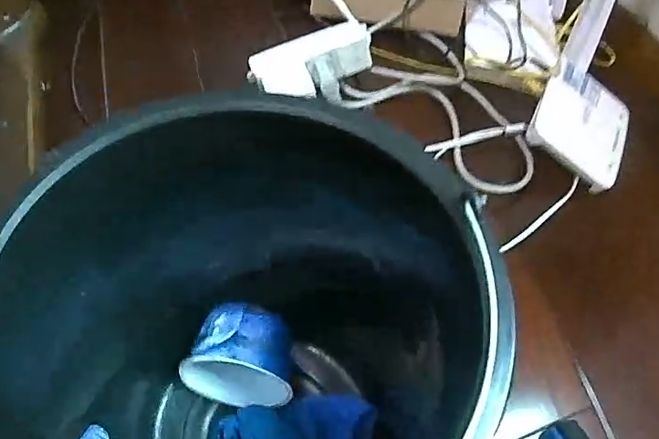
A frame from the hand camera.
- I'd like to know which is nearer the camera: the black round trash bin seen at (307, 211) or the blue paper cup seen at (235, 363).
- the black round trash bin
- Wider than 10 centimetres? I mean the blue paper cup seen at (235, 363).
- no
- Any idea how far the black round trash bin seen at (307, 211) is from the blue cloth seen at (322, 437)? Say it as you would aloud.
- seventeen centimetres
